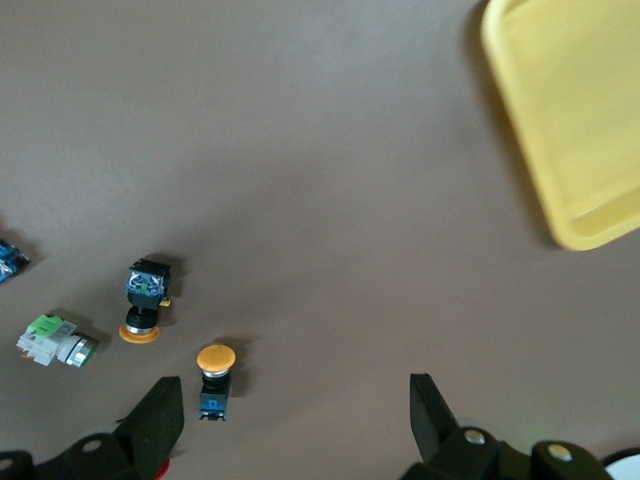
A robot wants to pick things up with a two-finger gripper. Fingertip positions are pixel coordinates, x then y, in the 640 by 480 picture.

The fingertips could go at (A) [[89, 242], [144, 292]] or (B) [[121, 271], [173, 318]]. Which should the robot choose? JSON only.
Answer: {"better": "B", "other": "finger_hits_object"}

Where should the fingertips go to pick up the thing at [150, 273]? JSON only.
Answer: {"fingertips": [[124, 290], [180, 303]]}

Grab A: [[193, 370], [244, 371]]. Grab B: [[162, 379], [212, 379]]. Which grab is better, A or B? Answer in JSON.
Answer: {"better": "A", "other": "finger_hits_object"}

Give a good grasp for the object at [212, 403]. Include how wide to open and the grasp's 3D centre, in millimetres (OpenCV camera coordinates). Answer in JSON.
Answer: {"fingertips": [[196, 373], [241, 375]], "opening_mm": 49, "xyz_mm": [-116, 149, 433]}

